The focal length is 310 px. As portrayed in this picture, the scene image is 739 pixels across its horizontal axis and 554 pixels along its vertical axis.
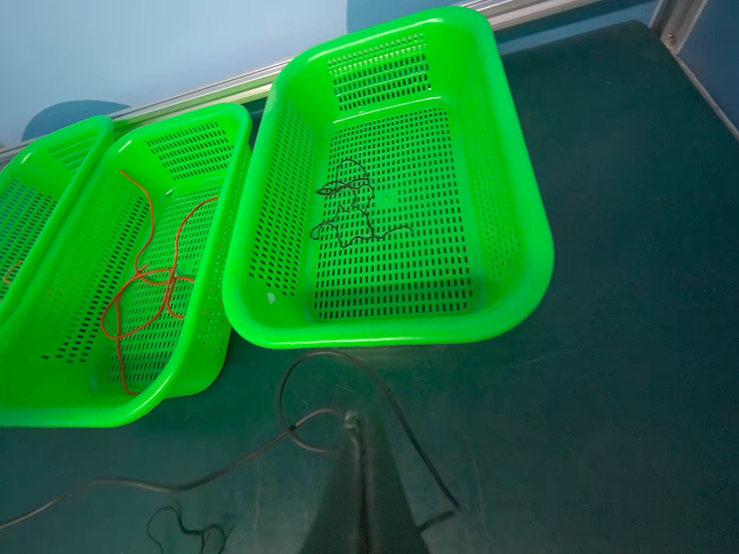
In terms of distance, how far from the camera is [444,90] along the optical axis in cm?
41.5

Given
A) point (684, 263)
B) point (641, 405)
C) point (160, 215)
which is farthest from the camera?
point (160, 215)

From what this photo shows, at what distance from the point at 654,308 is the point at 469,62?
0.30 m

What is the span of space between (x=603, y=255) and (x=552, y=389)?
0.434 feet

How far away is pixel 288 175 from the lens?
1.241ft

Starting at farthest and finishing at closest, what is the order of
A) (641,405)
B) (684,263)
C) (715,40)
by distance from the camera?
1. (715,40)
2. (684,263)
3. (641,405)

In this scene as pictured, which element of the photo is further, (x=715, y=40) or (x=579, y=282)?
(x=715, y=40)

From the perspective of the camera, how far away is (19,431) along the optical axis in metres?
0.39

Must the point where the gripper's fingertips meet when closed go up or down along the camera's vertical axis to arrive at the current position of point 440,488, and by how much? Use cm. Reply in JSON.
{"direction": "down", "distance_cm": 11.2}

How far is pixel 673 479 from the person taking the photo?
0.23 m

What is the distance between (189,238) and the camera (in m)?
0.45

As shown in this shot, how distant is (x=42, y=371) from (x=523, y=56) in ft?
2.38

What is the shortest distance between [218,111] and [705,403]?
57.8 centimetres

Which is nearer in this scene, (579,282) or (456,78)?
(579,282)

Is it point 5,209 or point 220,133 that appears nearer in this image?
point 220,133

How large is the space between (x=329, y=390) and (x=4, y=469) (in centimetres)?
42.4

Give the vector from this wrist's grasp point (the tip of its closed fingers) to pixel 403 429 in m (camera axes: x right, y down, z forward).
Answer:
(0.034, 0.080, 0.187)

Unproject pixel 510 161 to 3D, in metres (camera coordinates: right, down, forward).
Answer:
(0.117, -0.090, 0.261)

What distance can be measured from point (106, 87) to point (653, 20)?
833 millimetres

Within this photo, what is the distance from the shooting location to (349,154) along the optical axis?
44.0cm

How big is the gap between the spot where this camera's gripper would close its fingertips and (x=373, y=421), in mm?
210

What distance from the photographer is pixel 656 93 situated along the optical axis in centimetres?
37.1

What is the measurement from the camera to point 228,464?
1.009ft

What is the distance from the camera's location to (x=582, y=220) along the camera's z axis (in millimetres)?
326

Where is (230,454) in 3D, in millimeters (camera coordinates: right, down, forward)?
(-139, 164, 311)

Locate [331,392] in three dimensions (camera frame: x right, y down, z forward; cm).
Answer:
(-3.9, 10.6, 31.3)

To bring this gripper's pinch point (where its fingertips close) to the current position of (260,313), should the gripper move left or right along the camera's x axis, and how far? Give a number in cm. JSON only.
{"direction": "left", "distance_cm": 9.7}
